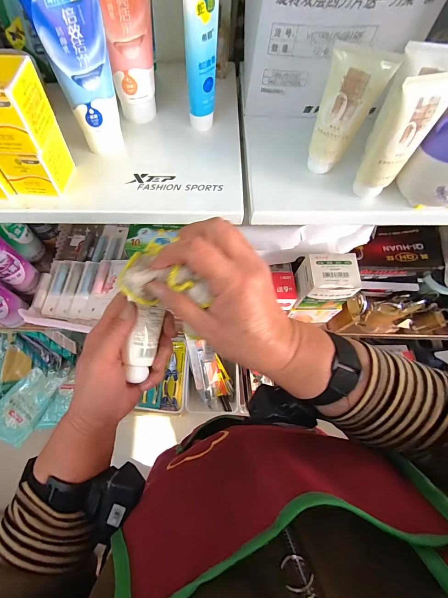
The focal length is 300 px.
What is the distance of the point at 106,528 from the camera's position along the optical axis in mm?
261

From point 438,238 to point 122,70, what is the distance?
0.58 meters

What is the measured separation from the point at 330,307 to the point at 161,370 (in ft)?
1.28

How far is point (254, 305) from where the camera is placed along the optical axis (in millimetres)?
231

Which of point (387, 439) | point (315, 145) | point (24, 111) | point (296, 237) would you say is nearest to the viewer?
point (24, 111)

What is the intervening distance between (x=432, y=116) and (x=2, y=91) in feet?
1.10

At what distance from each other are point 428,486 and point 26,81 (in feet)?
1.43

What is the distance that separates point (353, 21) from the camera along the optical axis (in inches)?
11.81

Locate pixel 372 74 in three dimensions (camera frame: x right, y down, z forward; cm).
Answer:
(11.5, -18.0, 26.3)

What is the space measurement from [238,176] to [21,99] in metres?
0.21

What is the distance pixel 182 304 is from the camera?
236 millimetres

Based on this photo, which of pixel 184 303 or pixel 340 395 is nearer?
pixel 184 303

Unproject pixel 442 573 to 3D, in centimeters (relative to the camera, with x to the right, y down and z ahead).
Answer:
(11.2, 14.5, 17.0)

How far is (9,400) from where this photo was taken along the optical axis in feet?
3.08

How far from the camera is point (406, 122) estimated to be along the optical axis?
0.26m

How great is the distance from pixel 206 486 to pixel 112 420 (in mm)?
104

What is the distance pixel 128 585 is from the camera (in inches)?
7.09

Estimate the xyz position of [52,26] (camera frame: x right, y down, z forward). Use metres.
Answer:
(-0.146, -0.227, 0.238)

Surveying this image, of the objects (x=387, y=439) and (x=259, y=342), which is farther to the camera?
(x=387, y=439)

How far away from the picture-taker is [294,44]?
0.32 metres

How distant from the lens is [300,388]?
261 millimetres

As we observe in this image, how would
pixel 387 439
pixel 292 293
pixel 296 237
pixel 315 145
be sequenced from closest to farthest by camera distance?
pixel 387 439
pixel 315 145
pixel 296 237
pixel 292 293
